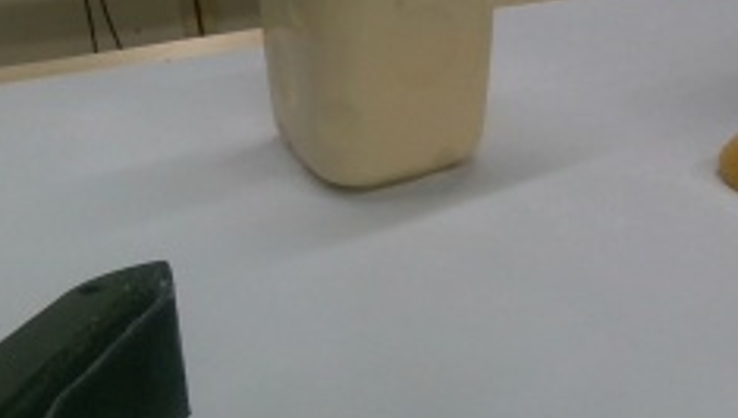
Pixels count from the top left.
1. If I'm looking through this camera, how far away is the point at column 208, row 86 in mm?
398mm
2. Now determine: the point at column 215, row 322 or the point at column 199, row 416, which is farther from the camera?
the point at column 215, row 322
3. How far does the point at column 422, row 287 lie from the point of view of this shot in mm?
241mm
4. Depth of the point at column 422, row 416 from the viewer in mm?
192mm
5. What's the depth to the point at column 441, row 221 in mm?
276mm
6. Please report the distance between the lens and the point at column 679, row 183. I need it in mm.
297mm
